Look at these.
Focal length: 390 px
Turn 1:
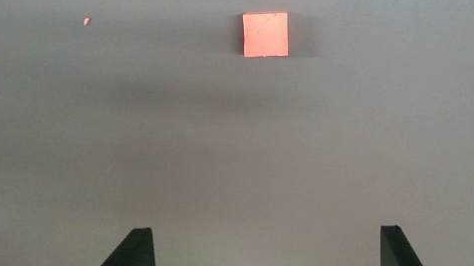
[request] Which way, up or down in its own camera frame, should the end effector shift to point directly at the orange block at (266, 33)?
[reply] up
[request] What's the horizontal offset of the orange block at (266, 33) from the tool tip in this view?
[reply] 23 mm to the left
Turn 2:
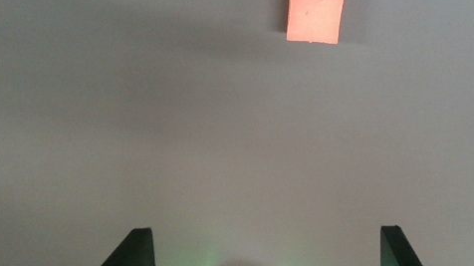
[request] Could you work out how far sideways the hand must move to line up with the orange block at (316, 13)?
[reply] 40 mm to the right
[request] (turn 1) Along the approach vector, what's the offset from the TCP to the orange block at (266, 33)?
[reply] 384 mm
